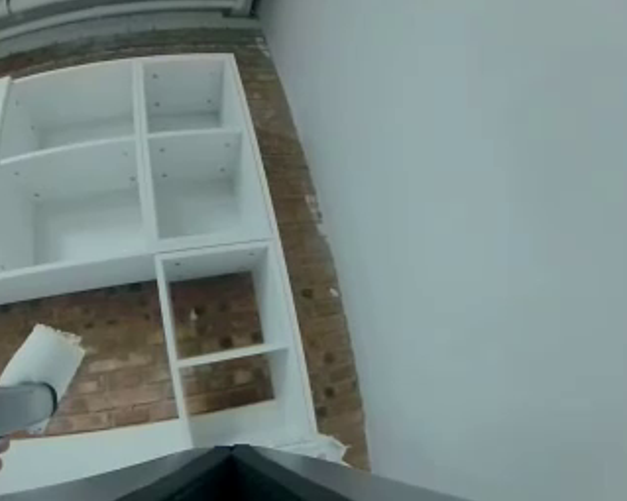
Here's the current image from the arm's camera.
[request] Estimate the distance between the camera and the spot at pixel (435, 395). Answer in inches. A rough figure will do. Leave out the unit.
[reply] 26
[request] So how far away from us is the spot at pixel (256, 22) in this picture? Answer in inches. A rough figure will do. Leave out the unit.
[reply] 54
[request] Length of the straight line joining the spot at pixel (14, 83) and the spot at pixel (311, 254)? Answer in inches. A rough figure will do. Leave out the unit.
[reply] 44
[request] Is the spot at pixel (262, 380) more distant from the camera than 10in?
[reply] Yes.
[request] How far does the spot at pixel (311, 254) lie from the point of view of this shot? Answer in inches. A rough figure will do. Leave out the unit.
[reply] 42
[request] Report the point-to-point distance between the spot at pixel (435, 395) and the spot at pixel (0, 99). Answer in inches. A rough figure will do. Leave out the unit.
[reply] 55
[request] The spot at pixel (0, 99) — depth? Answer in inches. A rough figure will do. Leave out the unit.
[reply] 20
